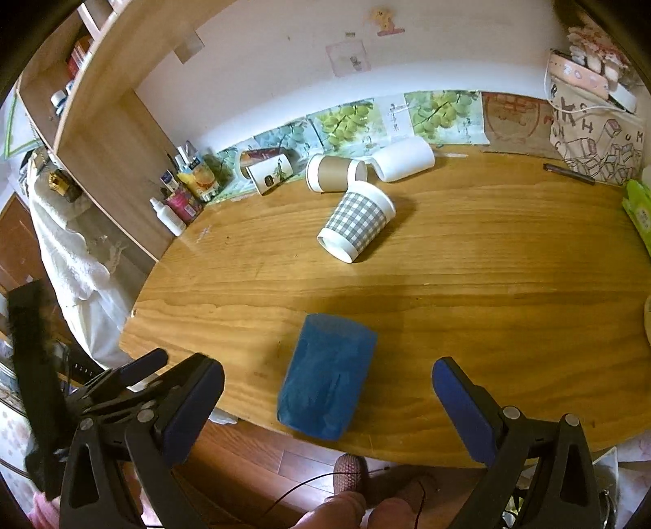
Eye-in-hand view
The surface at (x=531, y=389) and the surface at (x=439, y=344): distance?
10.7 cm.
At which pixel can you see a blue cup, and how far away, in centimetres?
(x=327, y=376), 19.5 cm
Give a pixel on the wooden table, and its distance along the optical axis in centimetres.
(x=488, y=285), 23.1 cm
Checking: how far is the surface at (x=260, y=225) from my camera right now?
44.3 cm.
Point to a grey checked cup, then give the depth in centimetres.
(x=356, y=221), 27.7 cm
